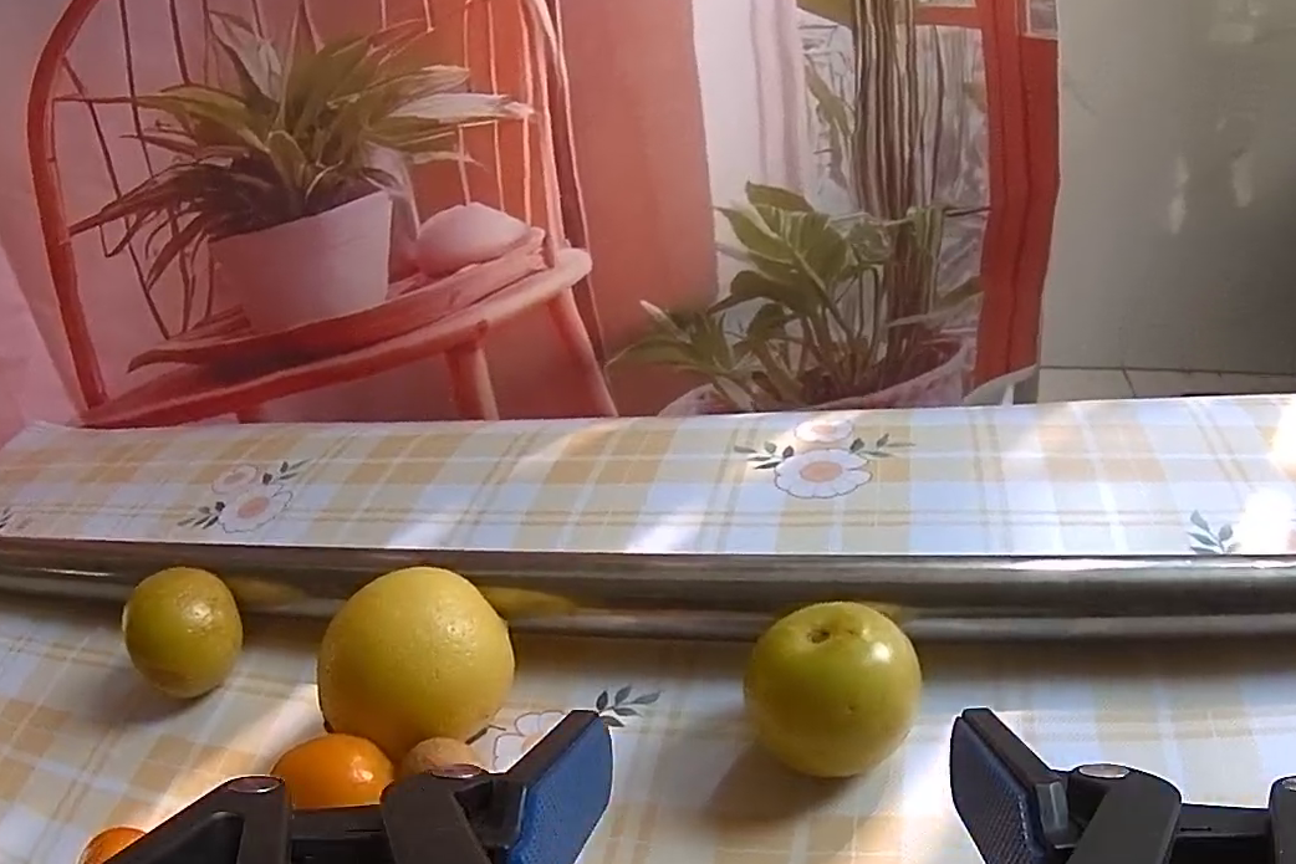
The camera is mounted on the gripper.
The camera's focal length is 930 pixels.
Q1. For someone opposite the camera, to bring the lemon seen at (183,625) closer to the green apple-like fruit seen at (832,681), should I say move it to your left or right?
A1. Left

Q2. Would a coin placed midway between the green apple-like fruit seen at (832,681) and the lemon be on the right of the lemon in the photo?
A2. Yes

